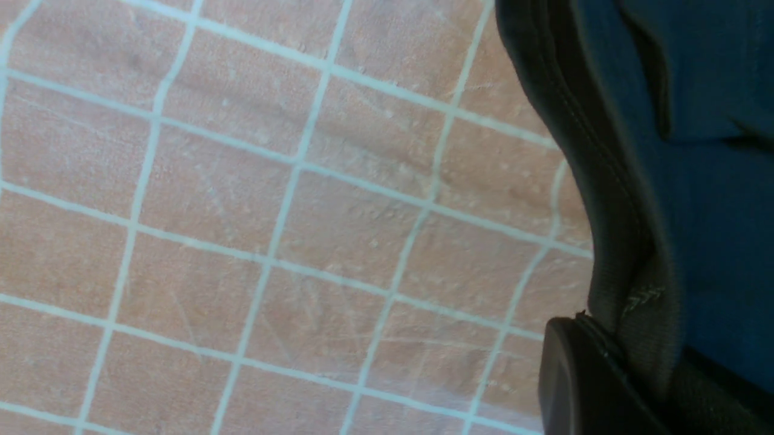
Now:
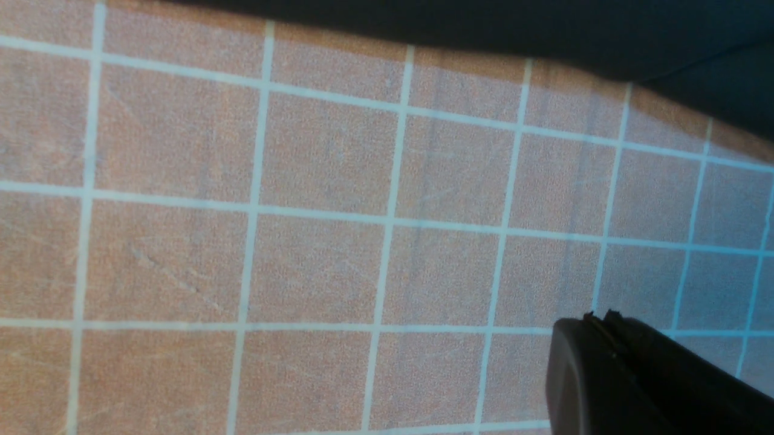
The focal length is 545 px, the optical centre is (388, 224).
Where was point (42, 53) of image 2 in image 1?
out of view
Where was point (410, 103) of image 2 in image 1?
out of view
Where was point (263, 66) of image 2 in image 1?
out of view
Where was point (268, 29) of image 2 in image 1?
out of view
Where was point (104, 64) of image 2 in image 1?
out of view
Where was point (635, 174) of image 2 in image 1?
out of view
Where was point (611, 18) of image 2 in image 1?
out of view
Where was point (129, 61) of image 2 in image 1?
out of view
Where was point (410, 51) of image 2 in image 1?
out of view
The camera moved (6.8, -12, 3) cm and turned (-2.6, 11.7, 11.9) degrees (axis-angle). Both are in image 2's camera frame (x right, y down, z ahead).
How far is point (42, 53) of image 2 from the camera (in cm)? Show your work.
Same point in image 1: out of view, so can't triangulate
Estimated depth ≈ 15.9 cm
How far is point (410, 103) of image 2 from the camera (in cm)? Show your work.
Same point in image 1: out of view, so can't triangulate
Estimated depth ≈ 19.7 cm
